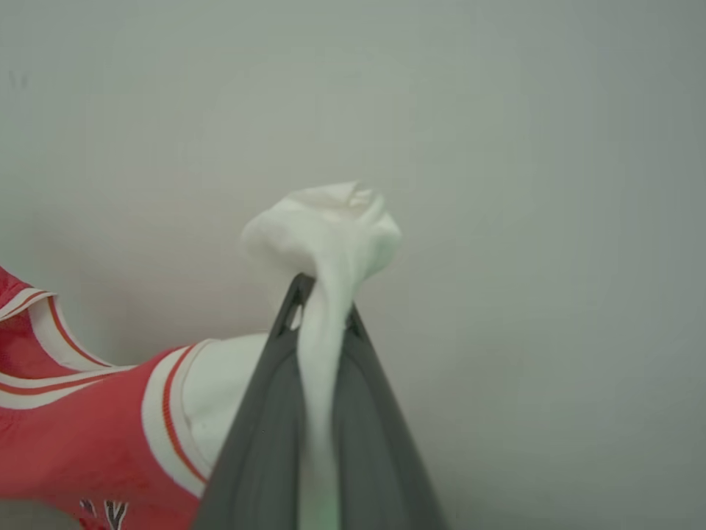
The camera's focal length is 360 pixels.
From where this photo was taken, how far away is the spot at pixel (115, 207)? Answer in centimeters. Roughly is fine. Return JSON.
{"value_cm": 27}

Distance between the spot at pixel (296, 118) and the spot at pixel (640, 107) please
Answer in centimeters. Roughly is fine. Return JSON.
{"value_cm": 19}

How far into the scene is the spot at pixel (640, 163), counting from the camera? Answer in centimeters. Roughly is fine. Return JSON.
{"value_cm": 21}

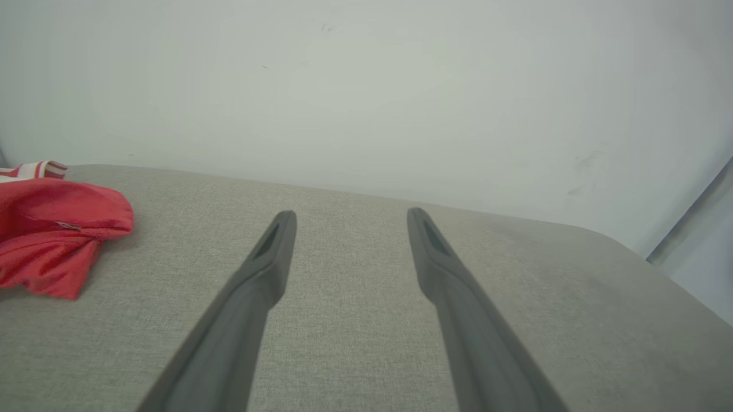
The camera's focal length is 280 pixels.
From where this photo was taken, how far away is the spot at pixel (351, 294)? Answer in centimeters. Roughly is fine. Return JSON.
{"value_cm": 29}

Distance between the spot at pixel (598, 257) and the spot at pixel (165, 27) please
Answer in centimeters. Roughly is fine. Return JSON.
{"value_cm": 89}

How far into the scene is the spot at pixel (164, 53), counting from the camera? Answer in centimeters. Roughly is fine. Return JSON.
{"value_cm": 51}

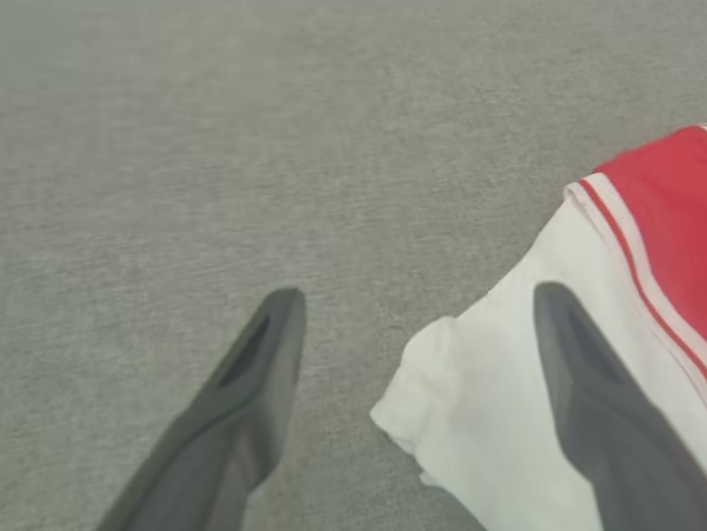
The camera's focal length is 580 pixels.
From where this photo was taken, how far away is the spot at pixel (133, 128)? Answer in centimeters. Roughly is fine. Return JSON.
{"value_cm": 26}

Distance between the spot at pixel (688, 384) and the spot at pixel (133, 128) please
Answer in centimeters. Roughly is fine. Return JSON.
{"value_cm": 24}

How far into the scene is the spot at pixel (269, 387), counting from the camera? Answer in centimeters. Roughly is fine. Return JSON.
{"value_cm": 9}

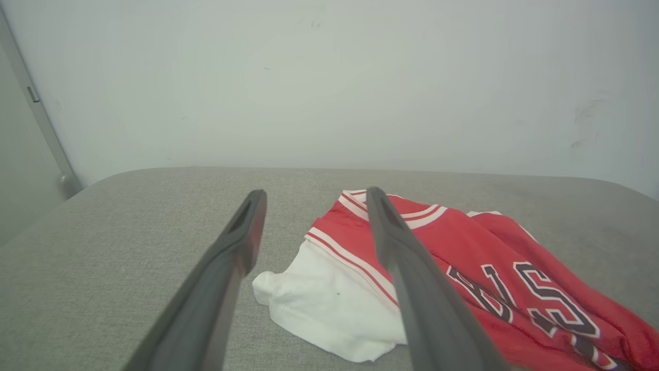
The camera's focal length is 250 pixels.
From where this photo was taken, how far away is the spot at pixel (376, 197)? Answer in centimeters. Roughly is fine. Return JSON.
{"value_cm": 10}

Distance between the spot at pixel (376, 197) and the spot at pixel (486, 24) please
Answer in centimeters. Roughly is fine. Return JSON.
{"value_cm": 66}

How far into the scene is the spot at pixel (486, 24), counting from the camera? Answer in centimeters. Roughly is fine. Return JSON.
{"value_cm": 54}

